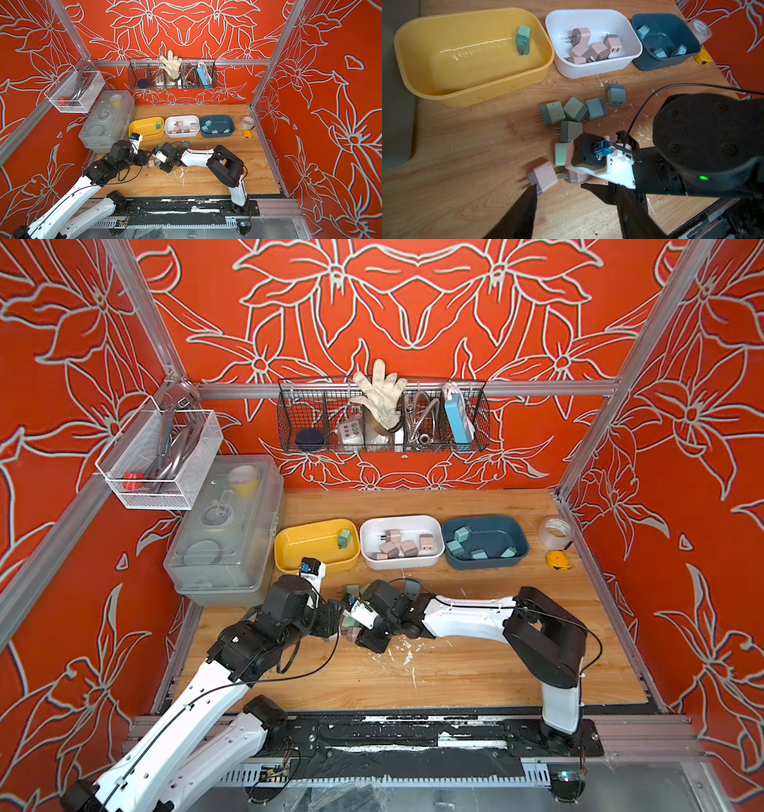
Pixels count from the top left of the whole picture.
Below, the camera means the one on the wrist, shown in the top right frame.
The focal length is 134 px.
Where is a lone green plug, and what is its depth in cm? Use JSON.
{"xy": [523, 40], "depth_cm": 30.3}
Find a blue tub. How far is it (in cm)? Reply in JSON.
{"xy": [657, 64], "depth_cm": 38.0}
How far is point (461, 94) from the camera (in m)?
0.214
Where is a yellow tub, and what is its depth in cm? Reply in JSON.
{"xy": [474, 97], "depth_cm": 24.5}
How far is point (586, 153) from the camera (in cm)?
13.5
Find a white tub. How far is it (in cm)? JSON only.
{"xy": [595, 70], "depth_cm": 33.8}
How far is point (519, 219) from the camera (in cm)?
6.8
